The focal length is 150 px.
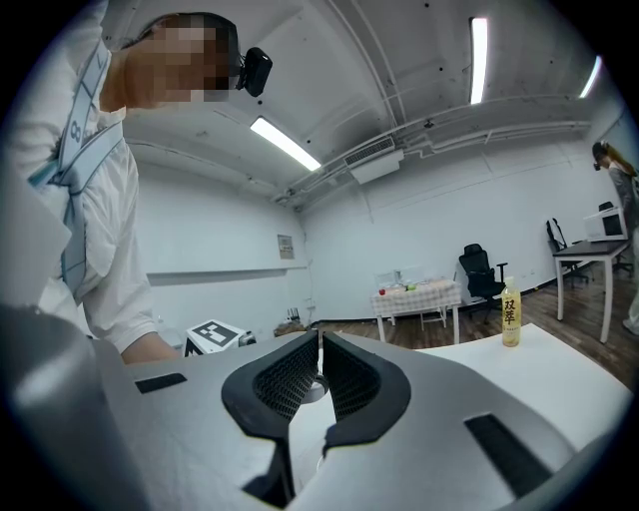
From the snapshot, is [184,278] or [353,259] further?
[353,259]

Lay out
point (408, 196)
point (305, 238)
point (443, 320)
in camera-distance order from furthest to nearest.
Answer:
point (305, 238) > point (408, 196) > point (443, 320)

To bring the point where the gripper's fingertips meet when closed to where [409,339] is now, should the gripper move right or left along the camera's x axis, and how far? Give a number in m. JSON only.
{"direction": "right", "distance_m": 1.275}

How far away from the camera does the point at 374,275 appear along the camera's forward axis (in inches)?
95.63

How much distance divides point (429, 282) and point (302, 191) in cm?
279.6

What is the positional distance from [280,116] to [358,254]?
2.777m

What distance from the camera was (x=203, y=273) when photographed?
6.112 ft

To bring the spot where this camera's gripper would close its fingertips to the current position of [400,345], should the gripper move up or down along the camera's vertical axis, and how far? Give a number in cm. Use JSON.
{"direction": "down", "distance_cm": 118.5}

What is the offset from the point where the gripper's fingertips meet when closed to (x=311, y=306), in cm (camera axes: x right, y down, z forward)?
(-21.8, 120.9, 343.1)

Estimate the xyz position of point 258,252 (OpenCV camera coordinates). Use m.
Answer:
(-1.141, -0.051, 2.655)

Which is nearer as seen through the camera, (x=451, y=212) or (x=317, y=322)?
(x=451, y=212)

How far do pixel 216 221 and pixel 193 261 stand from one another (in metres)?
0.744

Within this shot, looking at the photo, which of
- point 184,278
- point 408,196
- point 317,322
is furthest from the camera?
point 317,322

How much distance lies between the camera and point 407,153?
2.059 metres

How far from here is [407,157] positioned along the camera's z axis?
247.5 centimetres

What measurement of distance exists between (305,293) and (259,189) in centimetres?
249.4

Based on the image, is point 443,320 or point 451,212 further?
point 451,212

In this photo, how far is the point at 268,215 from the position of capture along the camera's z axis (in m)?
3.018

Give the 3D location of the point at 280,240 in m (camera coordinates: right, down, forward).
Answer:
(-0.860, -0.316, 3.158)

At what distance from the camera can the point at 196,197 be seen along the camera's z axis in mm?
1863

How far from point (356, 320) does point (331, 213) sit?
247.9cm

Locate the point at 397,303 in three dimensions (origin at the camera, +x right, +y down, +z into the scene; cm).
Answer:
(91.8, 58.2, 162.9)

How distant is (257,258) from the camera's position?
103.00 inches

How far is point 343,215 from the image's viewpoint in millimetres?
3267

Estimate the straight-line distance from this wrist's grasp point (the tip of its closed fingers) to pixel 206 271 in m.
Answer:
2.450

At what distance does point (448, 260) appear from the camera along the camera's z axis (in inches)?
84.32

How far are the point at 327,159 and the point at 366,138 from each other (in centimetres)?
85.0
